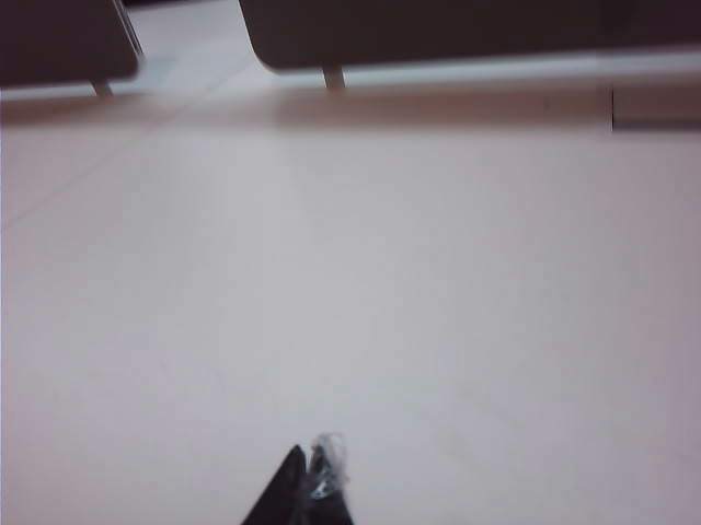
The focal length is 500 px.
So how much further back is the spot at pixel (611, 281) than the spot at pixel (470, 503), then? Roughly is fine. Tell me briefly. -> 9 centimetres.
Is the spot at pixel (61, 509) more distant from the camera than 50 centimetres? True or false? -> False
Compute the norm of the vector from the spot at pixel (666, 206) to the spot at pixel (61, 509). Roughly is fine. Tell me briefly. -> 39 centimetres or so.
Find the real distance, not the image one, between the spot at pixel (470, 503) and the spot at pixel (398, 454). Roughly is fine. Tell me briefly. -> Close to 4 centimetres.
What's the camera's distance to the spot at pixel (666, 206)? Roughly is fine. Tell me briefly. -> 34 centimetres from the camera.
